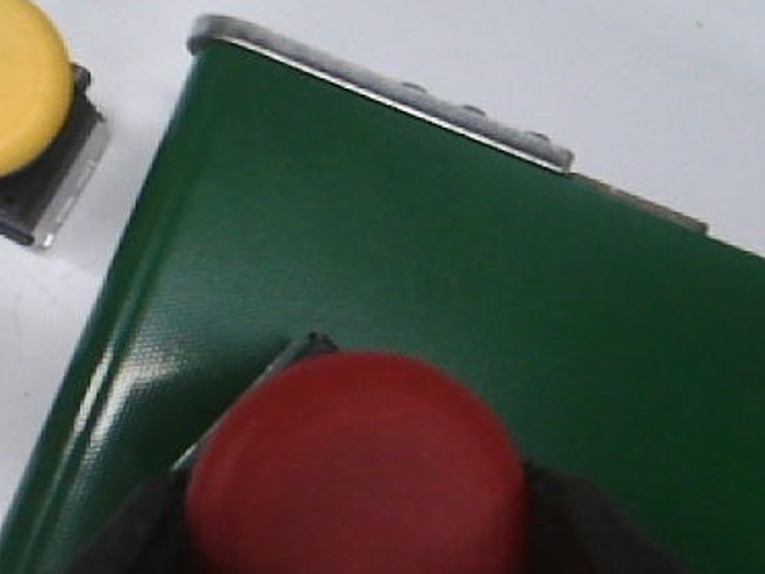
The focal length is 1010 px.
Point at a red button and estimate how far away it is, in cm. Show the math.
Pixel: (356, 509)
Endpoints: (192, 531), (525, 531)
Size in the image = 525 - 192 = 333 px
Actual size: about 3.9 cm
Depth = focal length * actual size / size in the image = 1010 * 3.9 / 333 = 11.8 cm
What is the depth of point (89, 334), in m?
0.193
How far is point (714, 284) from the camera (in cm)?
20.8
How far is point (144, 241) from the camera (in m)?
0.194
